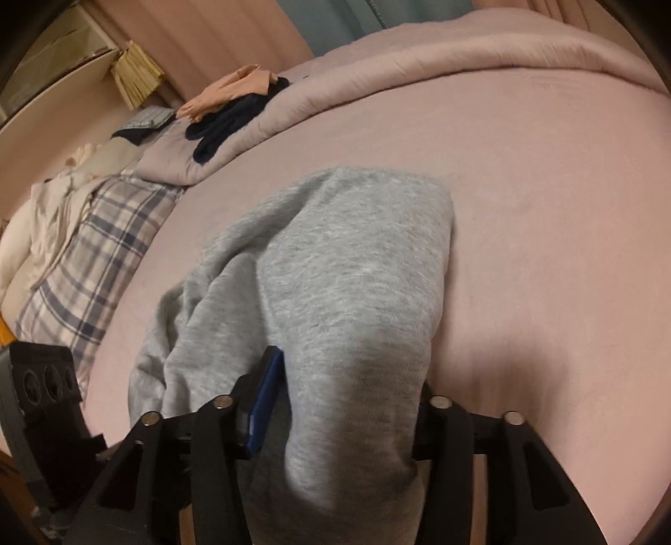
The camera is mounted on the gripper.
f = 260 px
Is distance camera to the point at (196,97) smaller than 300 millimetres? no
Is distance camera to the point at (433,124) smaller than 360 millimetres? yes
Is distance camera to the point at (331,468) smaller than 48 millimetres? no
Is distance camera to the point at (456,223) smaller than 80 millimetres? no
